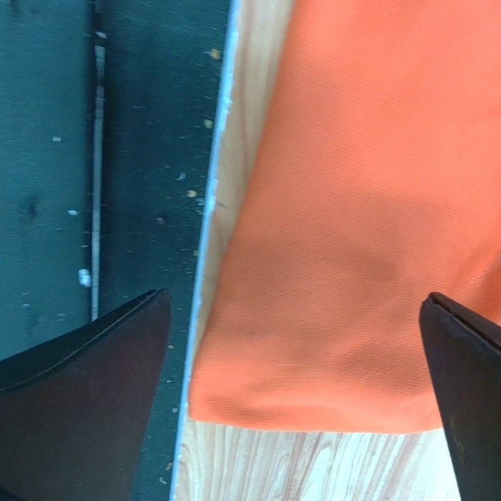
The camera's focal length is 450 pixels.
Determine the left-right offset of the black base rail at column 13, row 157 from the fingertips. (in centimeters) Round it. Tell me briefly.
For the black base rail at column 13, row 157: 8 centimeters left.
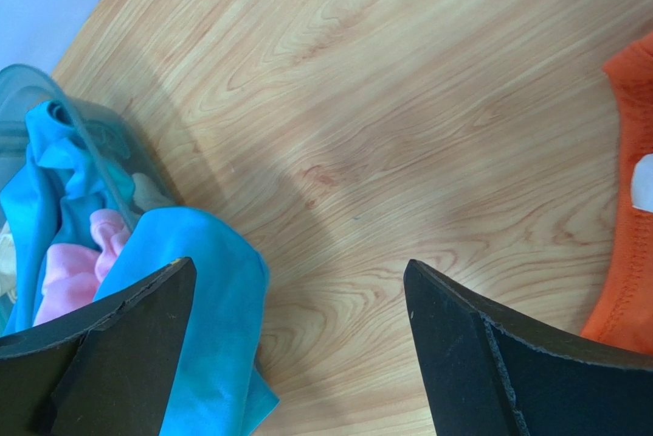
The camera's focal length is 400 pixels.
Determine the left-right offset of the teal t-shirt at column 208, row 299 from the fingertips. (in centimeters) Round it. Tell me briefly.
For the teal t-shirt at column 208, row 299: 4 centimeters left.
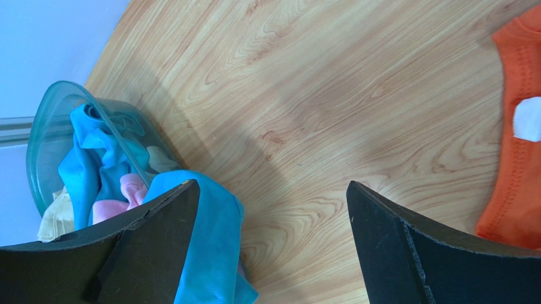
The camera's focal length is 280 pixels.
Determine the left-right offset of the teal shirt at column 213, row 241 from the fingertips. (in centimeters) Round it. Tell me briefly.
For the teal shirt at column 213, row 241: 4 centimeters left.
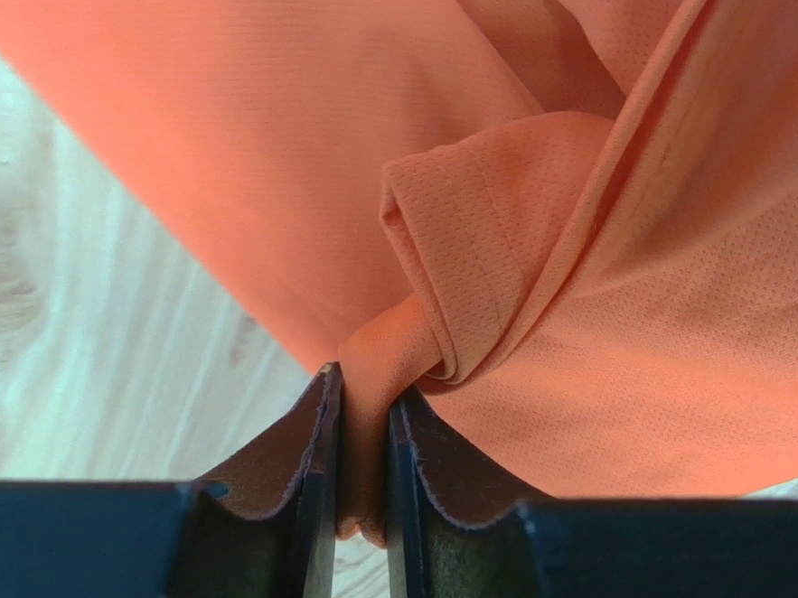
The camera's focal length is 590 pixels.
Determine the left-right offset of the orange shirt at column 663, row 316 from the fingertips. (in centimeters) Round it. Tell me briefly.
For the orange shirt at column 663, row 316: 7 centimeters right.
